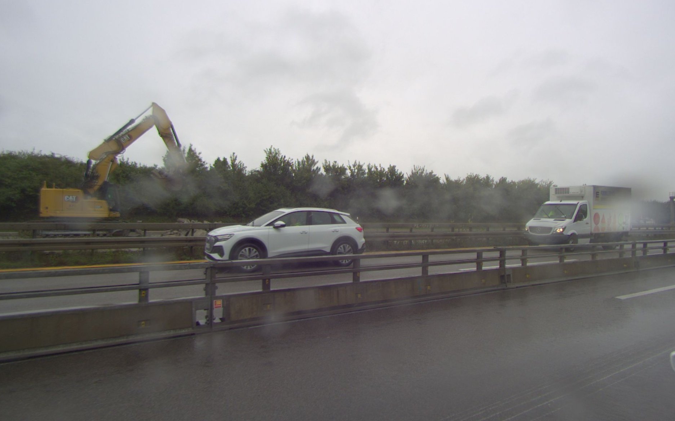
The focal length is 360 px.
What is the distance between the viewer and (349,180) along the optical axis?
45.3 m

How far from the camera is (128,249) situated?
11.0 m

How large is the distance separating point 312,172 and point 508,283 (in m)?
36.7

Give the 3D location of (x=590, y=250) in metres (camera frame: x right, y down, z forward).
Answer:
(6.71, 1.02, 9.35)

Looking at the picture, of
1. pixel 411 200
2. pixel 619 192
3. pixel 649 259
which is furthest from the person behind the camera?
pixel 411 200

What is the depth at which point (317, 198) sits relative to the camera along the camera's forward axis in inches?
1660

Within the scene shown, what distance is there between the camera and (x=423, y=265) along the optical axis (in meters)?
6.26

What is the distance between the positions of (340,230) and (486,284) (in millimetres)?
4273

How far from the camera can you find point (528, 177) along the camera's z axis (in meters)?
63.1

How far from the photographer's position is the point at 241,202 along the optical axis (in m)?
37.4

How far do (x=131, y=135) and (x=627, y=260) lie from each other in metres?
25.2

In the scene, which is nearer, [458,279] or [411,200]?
[458,279]

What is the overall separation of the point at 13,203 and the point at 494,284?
36055 mm

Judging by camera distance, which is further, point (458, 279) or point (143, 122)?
point (143, 122)

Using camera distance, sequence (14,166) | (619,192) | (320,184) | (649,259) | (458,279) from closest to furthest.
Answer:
(458,279)
(649,259)
(619,192)
(14,166)
(320,184)

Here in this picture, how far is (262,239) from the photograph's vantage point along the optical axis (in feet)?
30.1

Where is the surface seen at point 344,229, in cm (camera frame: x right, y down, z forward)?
(20, 53, 1020)

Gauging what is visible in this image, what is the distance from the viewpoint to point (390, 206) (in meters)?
47.4

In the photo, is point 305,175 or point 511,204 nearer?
point 305,175

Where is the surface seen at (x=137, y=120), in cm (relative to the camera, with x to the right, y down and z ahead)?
(-1241, -537, 2233)

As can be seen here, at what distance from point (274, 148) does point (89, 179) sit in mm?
22558

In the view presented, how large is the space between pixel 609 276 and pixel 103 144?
25248 mm

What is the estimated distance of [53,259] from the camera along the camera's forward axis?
9.75m
